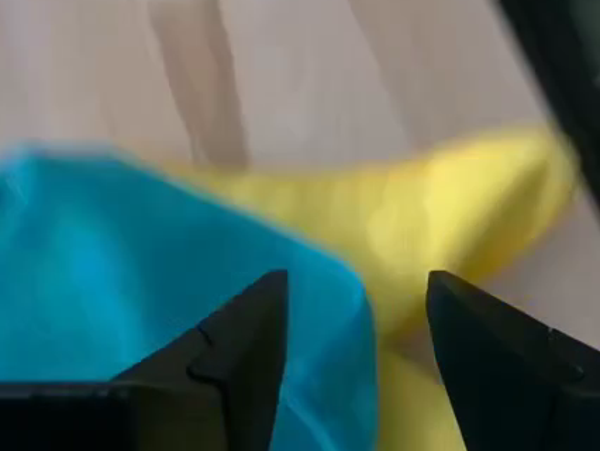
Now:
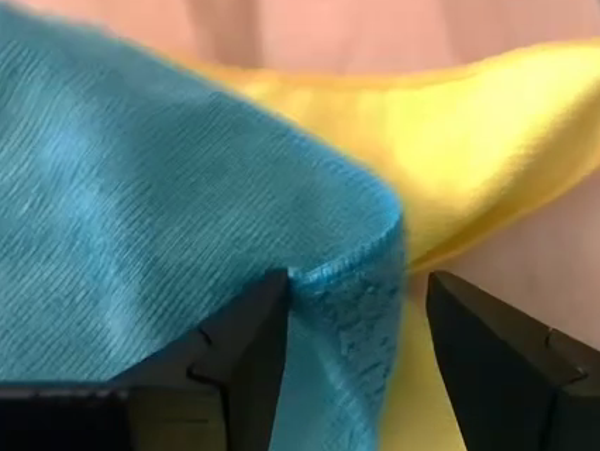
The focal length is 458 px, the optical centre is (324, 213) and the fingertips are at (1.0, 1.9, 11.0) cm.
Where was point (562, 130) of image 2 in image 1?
[505, 206]
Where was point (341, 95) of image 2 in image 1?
[317, 187]
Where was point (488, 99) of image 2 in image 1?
[439, 181]
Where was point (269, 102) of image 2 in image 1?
[257, 203]
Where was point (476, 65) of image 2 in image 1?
[428, 151]
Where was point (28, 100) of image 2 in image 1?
[62, 227]
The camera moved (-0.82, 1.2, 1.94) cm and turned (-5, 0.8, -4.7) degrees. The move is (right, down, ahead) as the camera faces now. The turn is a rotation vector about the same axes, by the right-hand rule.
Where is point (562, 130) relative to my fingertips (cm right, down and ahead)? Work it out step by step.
In image 1: (505, 206)
Lens distortion: small
Corrected for the turn = (505, 206) rotated by (5, -0.8, 4.7) degrees = (500, 181)
Disparity in x = 500 - 562 = -62 px
Pixels from centre = 500 - 324 = 176 px
Depth = (focal length · move right - pixels from centre · move ahead) / disparity = (458 · (-0.82) - 176 · 1.94) / (-62) = (-375.56 - 341.44) / (-62) = -717 / (-62) = 11.6 cm
Right of the camera = (x - centre x) · depth / focal length = (562 - 324) · 11.6 / 458 = 6.0 cm
Down from the camera = (y - centre y) · depth / focal length = (130 - 213) · 11.6 / 458 = -2.1 cm
Offset = (right, down, depth) - fingertips = (6.0, -2.1, 11.6) - (1.0, 1.9, 11.0) = (5.0, -4.0, 0.6) cm
Between the fingers? no
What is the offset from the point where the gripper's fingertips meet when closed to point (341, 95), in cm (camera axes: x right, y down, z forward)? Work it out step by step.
In image 1: (317, 187)
Lens distortion: small
Corrected for the turn = (317, 187) rotated by (5, -0.8, 4.7) degrees = (314, 146)
Disparity in y = 146 - 95 = 51 px
Pixels from centre = 146 - 213 = -67 px
Depth = (focal length · move down - pixels from centre · move ahead) / disparity = (458 · 1.2 - (-67) · 1.94) / 51 = (549.6 - (-129.98)) / 51 = 679.58 / 51 = 13.3 cm
Right of the camera = (x - centre x) · depth / focal length = (341 - 324) · 13.3 / 458 = 0.5 cm
Down from the camera = (y - centre y) · depth / focal length = (95 - 213) · 13.3 / 458 = -3.4 cm
Offset = (right, down, depth) - fingertips = (0.5, -3.4, 13.3) - (1.0, 1.9, 11.0) = (-0.5, -5.3, 2.3) cm
Between the fingers? no
